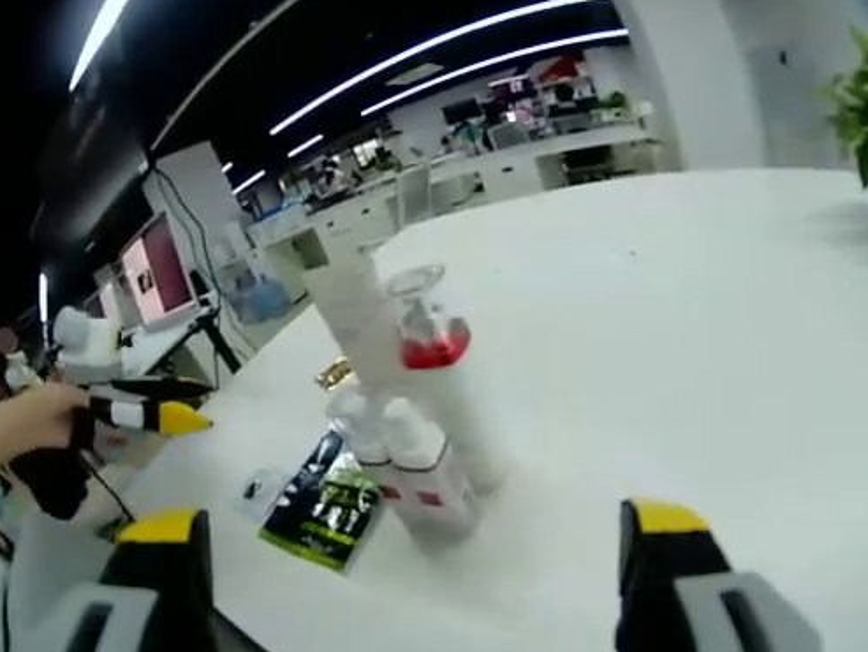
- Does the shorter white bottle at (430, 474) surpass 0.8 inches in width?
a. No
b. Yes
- b
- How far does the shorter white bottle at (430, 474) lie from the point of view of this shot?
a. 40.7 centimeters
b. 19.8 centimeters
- b
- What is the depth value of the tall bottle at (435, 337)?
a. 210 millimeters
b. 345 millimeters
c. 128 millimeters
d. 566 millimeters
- a
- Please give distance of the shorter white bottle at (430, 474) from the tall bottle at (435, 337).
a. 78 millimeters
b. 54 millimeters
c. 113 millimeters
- a
